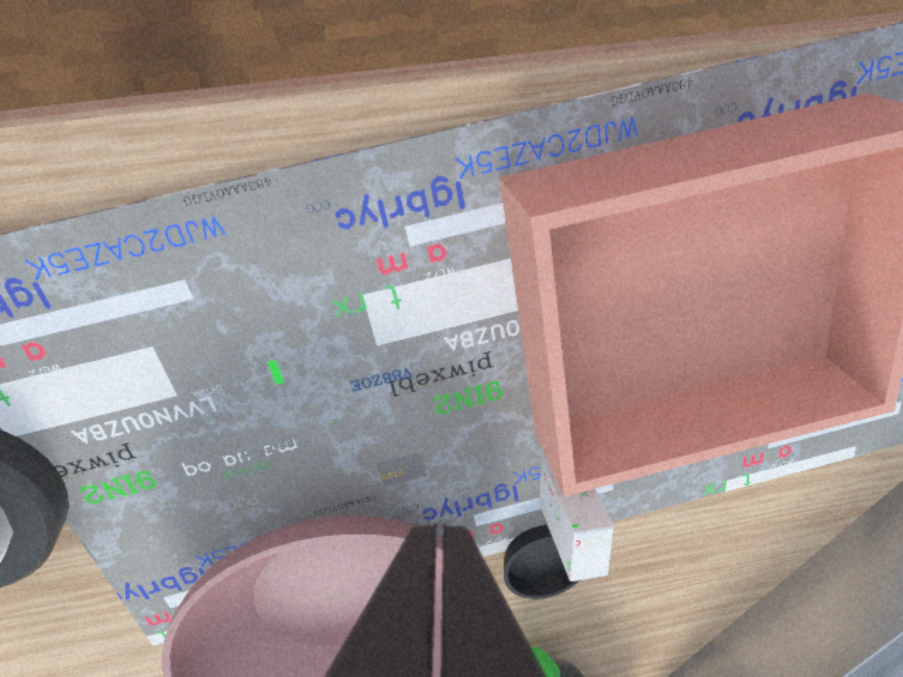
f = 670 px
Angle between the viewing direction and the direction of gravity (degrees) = 32 degrees
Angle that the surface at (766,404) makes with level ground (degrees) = 90 degrees
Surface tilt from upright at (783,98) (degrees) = 90 degrees
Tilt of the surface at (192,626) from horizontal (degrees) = 51 degrees
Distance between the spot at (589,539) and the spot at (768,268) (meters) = 0.153 m
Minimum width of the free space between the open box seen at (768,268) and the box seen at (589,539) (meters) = 0.018 m
